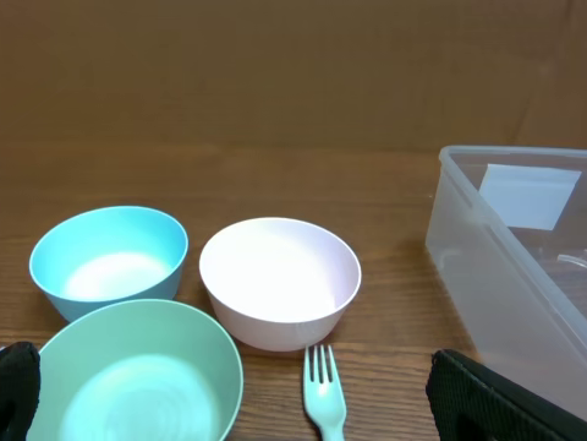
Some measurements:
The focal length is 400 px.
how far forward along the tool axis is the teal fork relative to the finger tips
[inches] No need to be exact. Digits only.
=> 4
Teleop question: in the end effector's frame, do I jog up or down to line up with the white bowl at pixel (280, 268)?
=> down
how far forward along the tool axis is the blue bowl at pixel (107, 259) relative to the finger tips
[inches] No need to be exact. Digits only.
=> 9
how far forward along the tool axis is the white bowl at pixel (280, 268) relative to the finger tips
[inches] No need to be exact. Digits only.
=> 9
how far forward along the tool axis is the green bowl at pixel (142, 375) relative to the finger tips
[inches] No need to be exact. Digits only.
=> 5
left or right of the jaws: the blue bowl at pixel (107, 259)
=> left
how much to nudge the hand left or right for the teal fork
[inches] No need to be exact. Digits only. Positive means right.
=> 2
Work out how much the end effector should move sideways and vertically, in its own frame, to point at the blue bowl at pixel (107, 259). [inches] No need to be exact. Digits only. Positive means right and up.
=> -5, -5
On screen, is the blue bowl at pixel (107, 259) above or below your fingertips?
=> above
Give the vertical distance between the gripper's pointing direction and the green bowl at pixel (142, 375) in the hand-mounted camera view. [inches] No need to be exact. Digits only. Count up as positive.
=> -5
